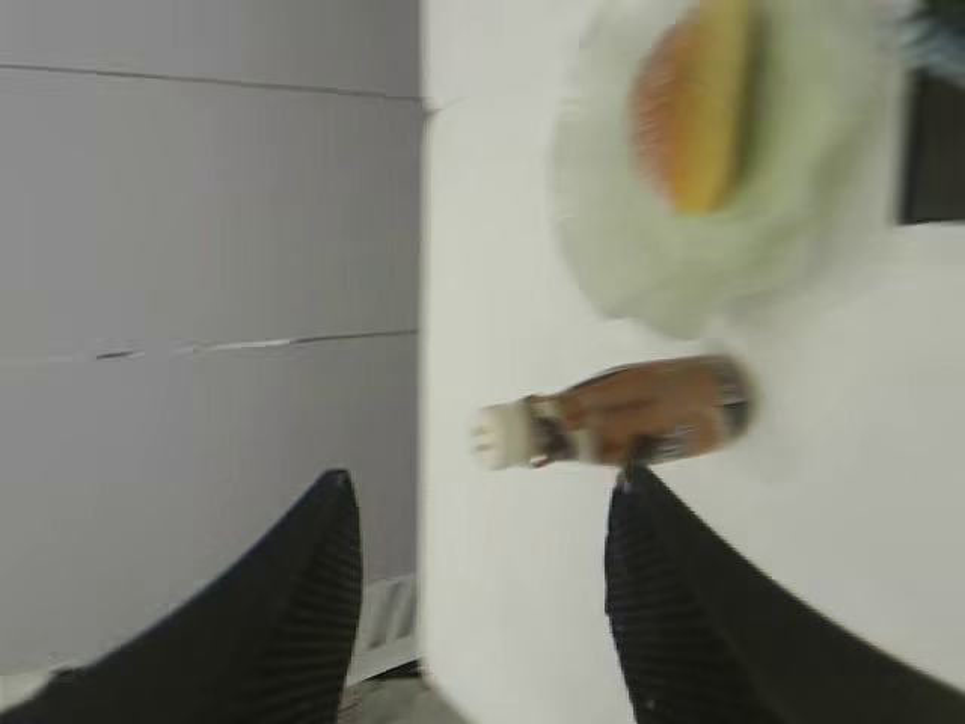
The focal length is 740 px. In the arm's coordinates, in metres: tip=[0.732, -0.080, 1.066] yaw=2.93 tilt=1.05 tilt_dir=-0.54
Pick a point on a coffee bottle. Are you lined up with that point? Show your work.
Coffee bottle: at (634, 424)
Spot straight below the gripper: right of the picture
Gap right in the picture ≈ -0.177 m
Gap up in the picture ≈ -0.060 m
Picture right, in the arm's axes = (cos(yaw), sin(yaw)) = (cos(2.93), sin(2.93)) = (-0.978, 0.210)
Picture up, in the arm's axes = (-sin(yaw), cos(yaw)) = (-0.210, -0.978)
Move = gap right * picture right + gap up * picture up = -0.177 * (-0.978, 0.210) + (-0.060) * (-0.210, -0.978) = (0.186, 0.022) m
New position = tip + move = (0.732, -0.080) + (0.186, 0.022) = (0.918, -0.058) m
Distance to move = sqrt(0.186^2 + 0.022^2) = 0.187 m
Lined up (within 0.02 m)? 0.187 >= 0.02, so no
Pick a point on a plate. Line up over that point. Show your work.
Plate: at (709, 227)
Spot straight below the gripper: right of the picture
Gap right in the picture ≈ -0.199 m
Gap up in the picture ≈ 0.043 m
Picture right, in the arm's axes = (cos(yaw), sin(yaw)) = (cos(2.93), sin(2.93)) = (-0.978, 0.210)
Picture up, in the arm's axes = (-sin(yaw), cos(yaw)) = (-0.210, -0.978)
Move = gap right * picture right + gap up * picture up = -0.199 * (-0.978, 0.210) + 0.043 * (-0.210, -0.978) = (0.186, -0.084) m
New position = tip + move = (0.732, -0.080) + (0.186, -0.084) = (0.918, -0.164) m
Distance to move = sqrt(0.186^2 + (-0.084)^2) = 0.204 m
Lined up before the move (within 0.02 m)? 0.204 >= 0.02, so no
